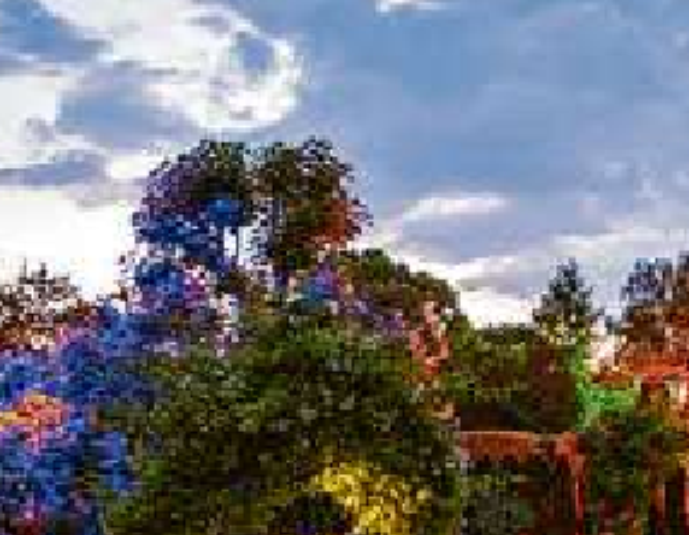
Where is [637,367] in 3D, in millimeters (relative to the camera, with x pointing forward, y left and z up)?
(25327, -4363, -1490)

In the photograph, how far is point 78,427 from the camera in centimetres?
3088

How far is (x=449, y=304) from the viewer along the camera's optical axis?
139 feet

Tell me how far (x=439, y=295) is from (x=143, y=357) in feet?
44.5

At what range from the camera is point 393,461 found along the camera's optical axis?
18.0 metres

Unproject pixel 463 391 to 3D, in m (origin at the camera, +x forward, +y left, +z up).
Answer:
(29.16, -2.05, -2.13)

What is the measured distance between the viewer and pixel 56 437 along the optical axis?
30.6 m

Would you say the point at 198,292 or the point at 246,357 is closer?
the point at 246,357

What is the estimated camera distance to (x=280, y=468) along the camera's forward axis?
705 inches

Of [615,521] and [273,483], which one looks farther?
[615,521]

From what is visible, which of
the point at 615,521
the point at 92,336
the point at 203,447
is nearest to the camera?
the point at 203,447

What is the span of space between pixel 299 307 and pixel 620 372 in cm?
949

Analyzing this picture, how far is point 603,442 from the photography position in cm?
2273

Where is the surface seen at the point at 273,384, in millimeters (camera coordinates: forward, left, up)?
(17707, 741, -1218)

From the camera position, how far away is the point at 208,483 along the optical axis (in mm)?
17695

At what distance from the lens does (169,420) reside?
57.9 feet

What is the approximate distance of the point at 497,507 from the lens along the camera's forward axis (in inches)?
1083

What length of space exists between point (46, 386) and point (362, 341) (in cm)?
1405

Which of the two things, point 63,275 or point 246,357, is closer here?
point 246,357

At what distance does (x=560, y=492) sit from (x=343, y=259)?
6791 millimetres

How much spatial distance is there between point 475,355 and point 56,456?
1241cm

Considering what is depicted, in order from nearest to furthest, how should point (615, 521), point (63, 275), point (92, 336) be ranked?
point (615, 521) → point (92, 336) → point (63, 275)

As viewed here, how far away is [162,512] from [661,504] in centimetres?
1801
